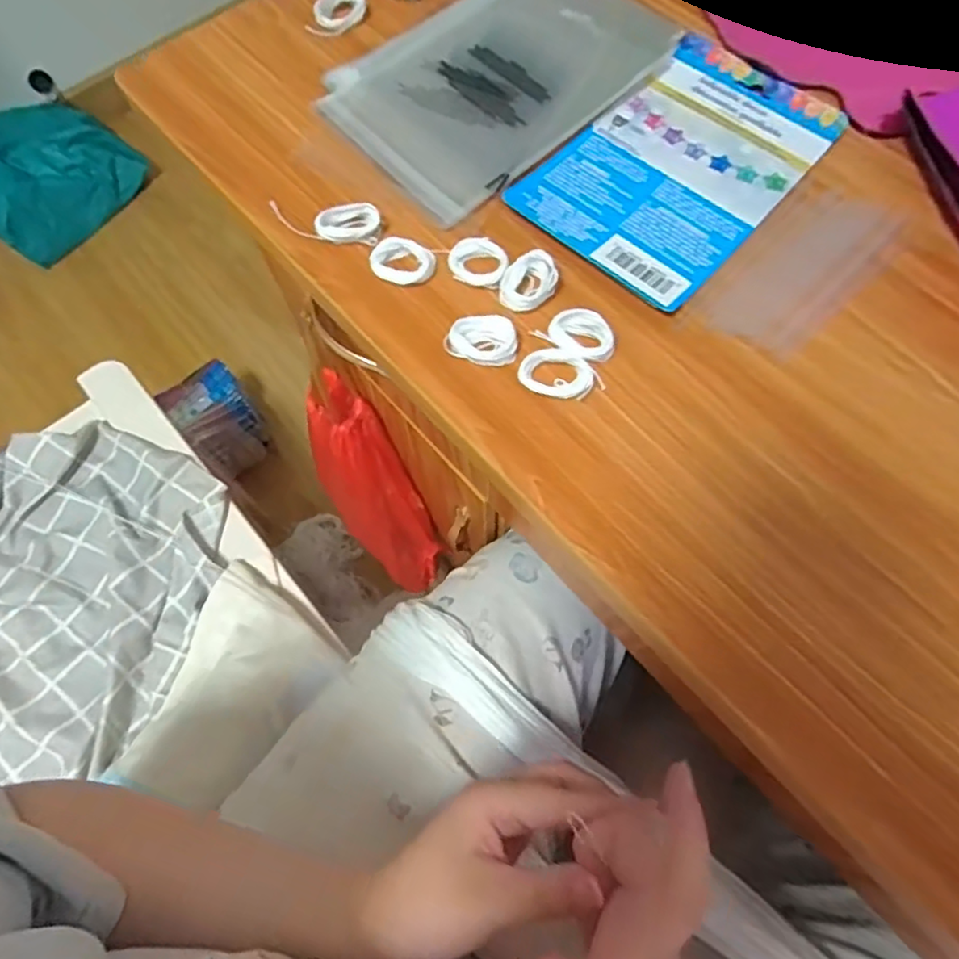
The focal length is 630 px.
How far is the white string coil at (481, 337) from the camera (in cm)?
32.1
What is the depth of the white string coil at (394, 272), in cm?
34.4
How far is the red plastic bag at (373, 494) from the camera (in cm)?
67.8
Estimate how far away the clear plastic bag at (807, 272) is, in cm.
33.8
